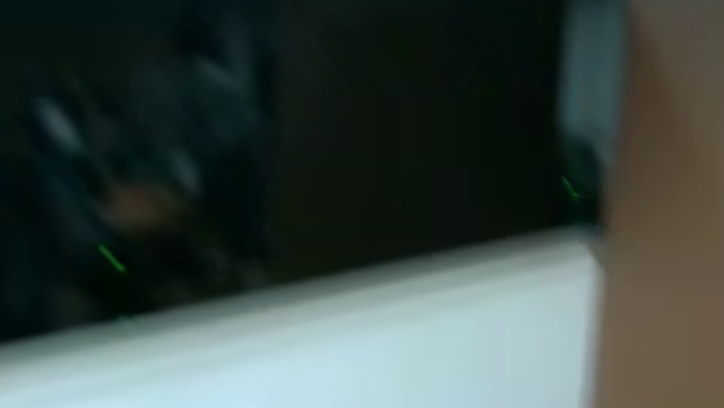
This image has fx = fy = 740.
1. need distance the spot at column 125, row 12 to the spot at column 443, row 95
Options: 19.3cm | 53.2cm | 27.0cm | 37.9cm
37.9cm
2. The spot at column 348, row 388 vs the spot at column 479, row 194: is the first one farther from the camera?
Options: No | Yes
No
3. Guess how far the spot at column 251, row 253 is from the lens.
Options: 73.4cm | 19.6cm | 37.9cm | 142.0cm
73.4cm
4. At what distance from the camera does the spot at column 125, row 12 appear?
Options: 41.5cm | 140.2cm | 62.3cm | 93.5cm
62.3cm
